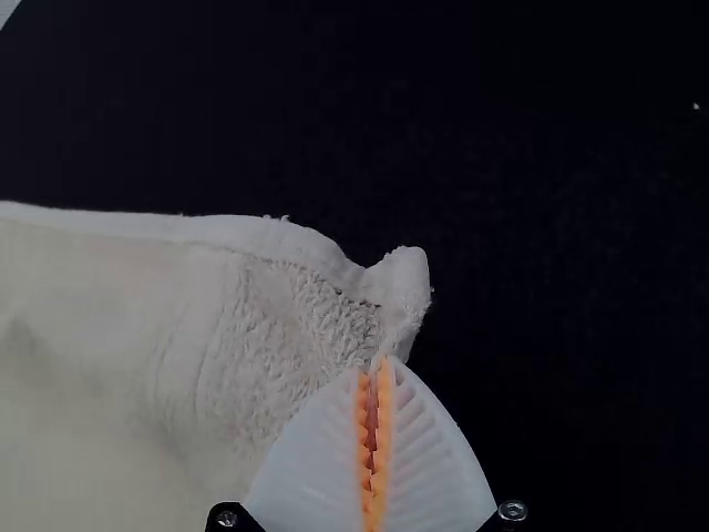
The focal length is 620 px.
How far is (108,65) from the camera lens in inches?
15.07

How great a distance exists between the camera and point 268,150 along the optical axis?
280 millimetres

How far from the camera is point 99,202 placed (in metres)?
0.321

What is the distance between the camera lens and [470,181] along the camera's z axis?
0.233m

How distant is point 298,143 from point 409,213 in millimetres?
70

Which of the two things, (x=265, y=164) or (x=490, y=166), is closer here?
(x=490, y=166)

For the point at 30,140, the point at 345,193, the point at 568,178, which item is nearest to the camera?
the point at 568,178

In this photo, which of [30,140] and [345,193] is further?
[30,140]

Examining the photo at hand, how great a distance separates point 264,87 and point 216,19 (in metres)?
0.090

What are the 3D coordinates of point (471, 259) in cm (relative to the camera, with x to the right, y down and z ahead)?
(3.9, -0.6, 22.0)

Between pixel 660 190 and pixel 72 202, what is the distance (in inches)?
12.47

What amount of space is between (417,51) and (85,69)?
0.274 m

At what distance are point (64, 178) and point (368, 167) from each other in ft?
0.712

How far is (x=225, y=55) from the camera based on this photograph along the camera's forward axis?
0.325 metres

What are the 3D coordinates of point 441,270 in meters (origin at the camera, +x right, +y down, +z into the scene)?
(0.029, -0.002, 0.224)

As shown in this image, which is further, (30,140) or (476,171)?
(30,140)

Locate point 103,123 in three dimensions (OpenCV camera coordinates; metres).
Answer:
(-0.167, -0.099, 0.352)

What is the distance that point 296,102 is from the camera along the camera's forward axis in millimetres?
286

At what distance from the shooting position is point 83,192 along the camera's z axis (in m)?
0.332

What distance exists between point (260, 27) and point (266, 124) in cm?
8.0

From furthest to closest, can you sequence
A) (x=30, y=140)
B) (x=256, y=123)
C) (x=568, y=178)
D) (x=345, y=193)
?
1. (x=30, y=140)
2. (x=256, y=123)
3. (x=345, y=193)
4. (x=568, y=178)

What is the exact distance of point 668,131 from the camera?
20.7cm

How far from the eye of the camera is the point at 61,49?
440 mm
